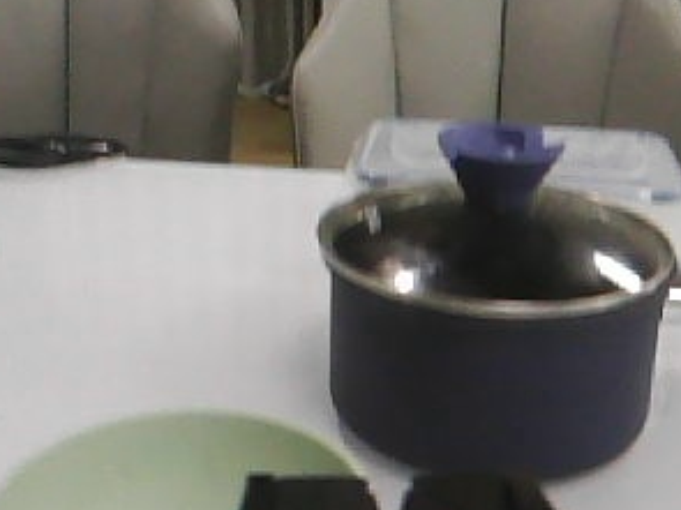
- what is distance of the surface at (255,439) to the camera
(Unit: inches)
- That's 18.0 inches.
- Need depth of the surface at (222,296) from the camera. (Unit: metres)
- Looks like 0.705 metres.
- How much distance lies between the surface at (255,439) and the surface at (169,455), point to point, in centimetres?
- Somewhere around 3.5 centimetres.
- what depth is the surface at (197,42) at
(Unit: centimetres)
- It's 148.3 centimetres away.
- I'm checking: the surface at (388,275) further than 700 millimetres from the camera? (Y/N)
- N
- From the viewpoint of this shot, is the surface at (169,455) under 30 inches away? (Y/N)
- Y
